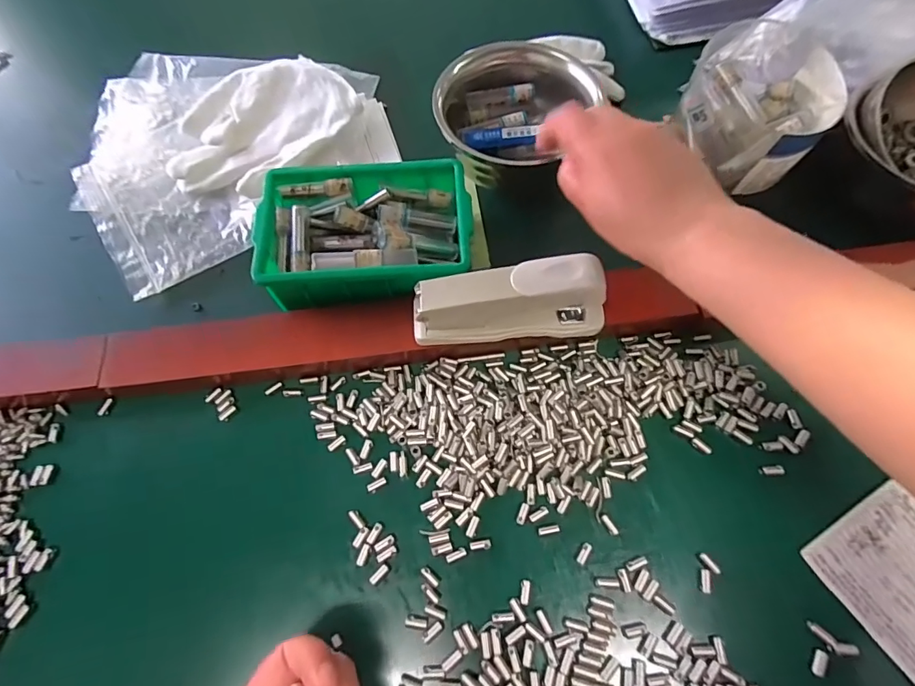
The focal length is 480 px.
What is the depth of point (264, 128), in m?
0.388
